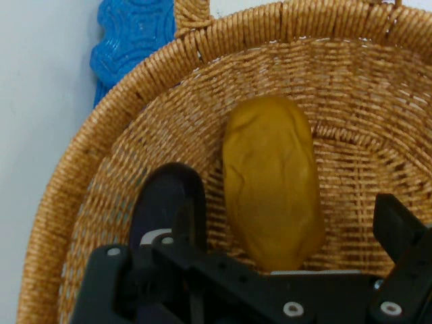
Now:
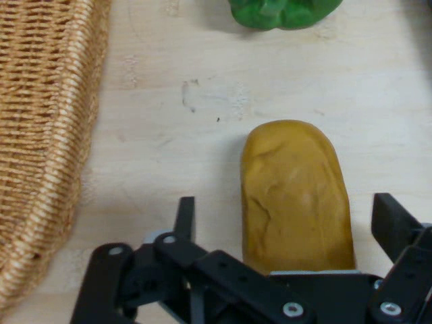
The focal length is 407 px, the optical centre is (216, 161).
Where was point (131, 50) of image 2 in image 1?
out of view
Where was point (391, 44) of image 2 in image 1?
out of view
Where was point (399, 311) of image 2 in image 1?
on the gripper
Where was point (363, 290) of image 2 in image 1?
on the gripper
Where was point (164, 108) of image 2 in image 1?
out of view
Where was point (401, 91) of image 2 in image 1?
out of view
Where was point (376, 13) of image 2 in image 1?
out of view
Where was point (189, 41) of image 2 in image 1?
out of view
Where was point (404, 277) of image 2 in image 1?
on the gripper
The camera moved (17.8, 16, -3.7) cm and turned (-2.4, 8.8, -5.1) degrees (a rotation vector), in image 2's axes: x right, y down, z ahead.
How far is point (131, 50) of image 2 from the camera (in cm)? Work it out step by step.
Match in image 1: out of view, so can't triangulate
Depth by eye ≈ 26.5 cm
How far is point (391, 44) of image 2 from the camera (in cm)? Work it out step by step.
Match in image 1: out of view, so can't triangulate
Depth by eye ≈ 24.4 cm
